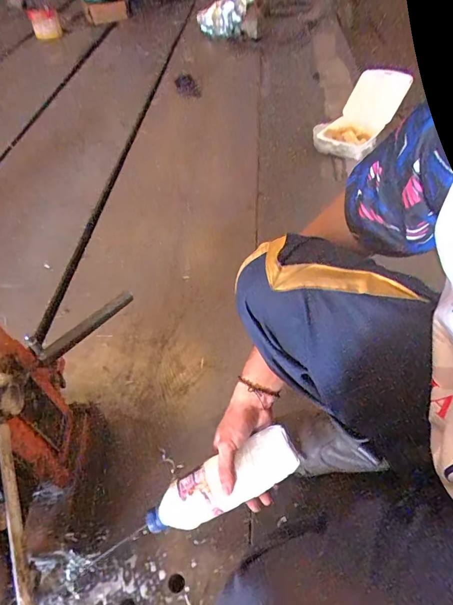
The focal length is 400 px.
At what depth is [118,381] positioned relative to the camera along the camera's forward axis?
2.774ft

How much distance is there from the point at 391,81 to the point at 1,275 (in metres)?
1.578

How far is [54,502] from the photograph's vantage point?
60.1cm

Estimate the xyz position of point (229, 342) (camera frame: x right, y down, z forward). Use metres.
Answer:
(0.007, 0.089, 0.880)

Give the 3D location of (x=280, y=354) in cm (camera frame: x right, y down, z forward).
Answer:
(5.6, 5.4, 40.6)

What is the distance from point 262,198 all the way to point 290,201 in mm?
97

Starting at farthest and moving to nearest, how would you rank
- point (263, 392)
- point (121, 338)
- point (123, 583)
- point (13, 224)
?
point (13, 224), point (121, 338), point (123, 583), point (263, 392)

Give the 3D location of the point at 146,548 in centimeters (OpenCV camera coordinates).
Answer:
(-12.7, 39.2, 63.0)

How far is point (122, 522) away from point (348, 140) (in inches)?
48.83

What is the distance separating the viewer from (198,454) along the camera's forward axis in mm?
732

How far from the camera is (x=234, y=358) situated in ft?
2.792

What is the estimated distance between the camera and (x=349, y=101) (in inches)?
52.12

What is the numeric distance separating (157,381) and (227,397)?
0.514 feet

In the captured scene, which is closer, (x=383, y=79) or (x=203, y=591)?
(x=203, y=591)

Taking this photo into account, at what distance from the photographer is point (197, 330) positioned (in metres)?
0.933

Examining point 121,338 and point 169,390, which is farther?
point 121,338

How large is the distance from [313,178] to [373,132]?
0.261m

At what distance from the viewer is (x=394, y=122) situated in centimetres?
125.8

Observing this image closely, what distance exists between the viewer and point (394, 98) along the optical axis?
1.309 meters

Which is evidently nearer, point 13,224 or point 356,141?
point 356,141

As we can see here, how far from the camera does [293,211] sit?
4.282 feet

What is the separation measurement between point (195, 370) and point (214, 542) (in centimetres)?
32.0

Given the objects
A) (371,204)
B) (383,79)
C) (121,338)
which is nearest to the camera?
(371,204)
